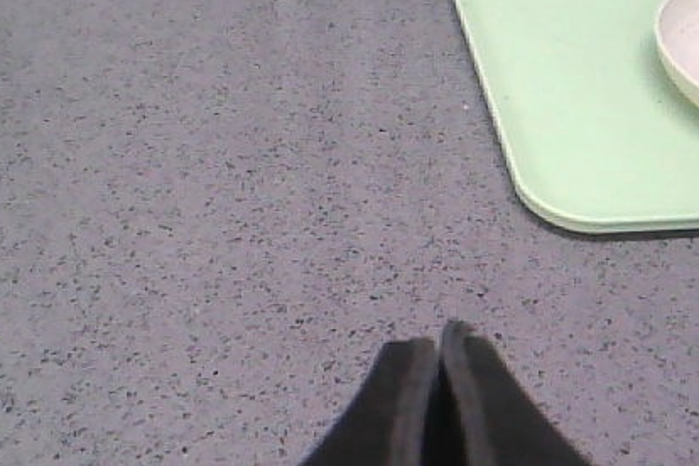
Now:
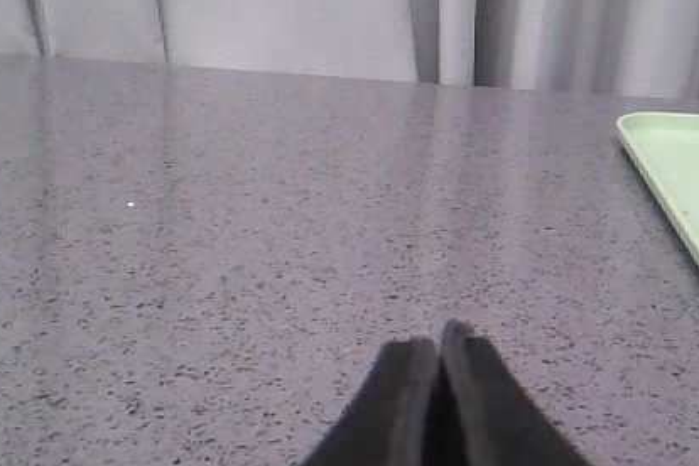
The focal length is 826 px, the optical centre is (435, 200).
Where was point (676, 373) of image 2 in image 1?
[480, 295]
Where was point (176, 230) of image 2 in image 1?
[17, 175]
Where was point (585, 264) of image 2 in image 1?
[412, 174]
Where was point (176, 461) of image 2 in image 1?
[57, 453]
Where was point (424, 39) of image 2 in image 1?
out of view
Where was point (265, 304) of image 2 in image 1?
[117, 263]
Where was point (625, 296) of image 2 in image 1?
[445, 210]
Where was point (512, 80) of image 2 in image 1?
out of view
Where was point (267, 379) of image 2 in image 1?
[127, 352]
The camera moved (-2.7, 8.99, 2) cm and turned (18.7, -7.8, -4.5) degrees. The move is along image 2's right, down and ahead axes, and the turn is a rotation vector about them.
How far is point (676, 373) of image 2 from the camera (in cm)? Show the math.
Match in image 1: (480, 295)
Lens distortion: small
With the camera's turn undone = (480, 295) rotated by (-18.7, 7.8, 4.5) degrees = (586, 603)
Shift in y = 603 - 373 = 230 px
Pixels from centre = 603 - 200 = 403 px
Depth = (focal length · move down - pixels from centre · move ahead) / shift = (826 · 8.99 - 403 · 2) / 230 = (7425.74 - 806) / 230 = 6619.74 / 230 = 28.8 cm
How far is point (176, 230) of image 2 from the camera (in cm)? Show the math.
Match in image 1: (17, 175)
Lens distortion: small
With the camera's turn undone = (17, 175) rotated by (-18.7, 7.8, 4.5) degrees = (131, 417)
Shift in y = 417 - 230 = 187 px
Pixels from centre = 417 - 200 = 217 px
Depth = (focal length · move down - pixels from centre · move ahead) / shift = (826 · 8.99 - 217 · 2) / 187 = (7425.74 - 434) / 187 = 6991.74 / 187 = 37.4 cm
